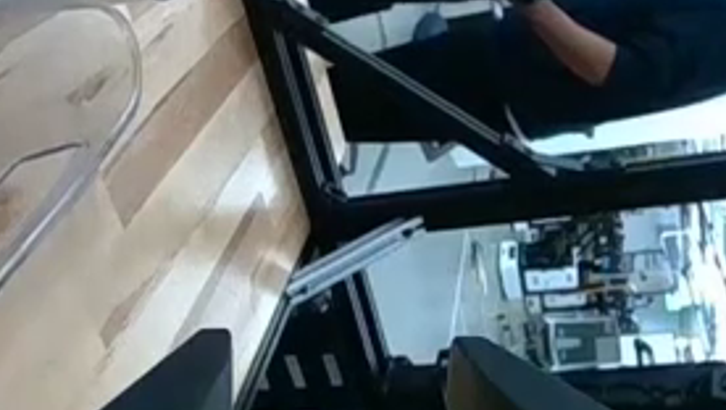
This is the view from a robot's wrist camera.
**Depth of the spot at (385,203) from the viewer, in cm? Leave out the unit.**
95.4

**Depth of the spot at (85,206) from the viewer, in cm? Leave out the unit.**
50.5

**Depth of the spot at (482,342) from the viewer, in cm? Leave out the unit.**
10.2

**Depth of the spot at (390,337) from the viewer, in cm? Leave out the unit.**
114.3

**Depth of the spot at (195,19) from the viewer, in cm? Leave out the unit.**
72.8

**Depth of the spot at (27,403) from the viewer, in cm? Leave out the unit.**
40.7

